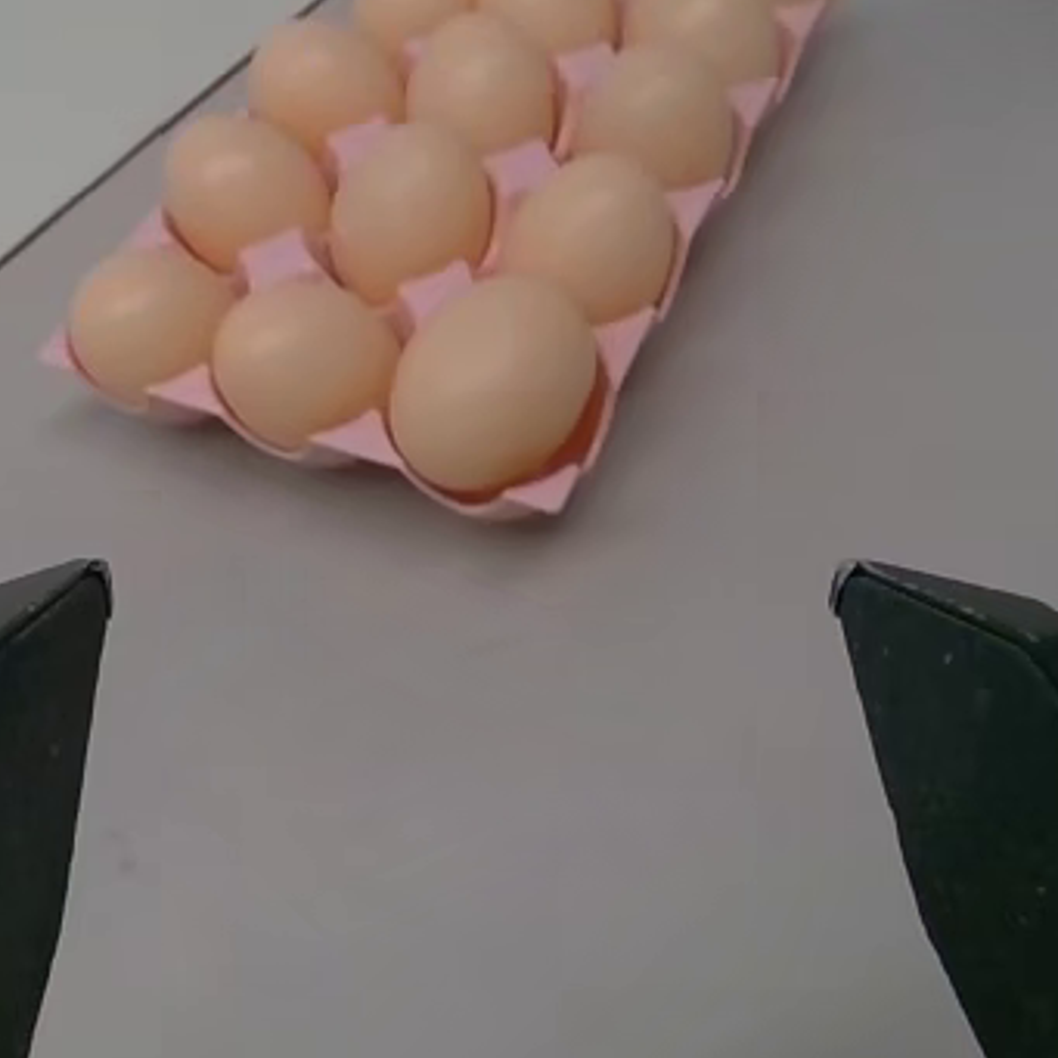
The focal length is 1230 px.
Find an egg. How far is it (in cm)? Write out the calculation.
Position in the image: (494, 376)
Endpoints: (411, 467), (574, 305)
Span in the image = √((574 - 411)² + (467 - 305)²) = 230 px
Physical span ≈ 4.8 cm
Depth = focal length × physical span / span in the image = 1230 × 4.8 / 230 = 25.7 cm
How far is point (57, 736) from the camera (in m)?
0.087
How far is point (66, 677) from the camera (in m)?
0.090
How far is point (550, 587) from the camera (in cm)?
25.7
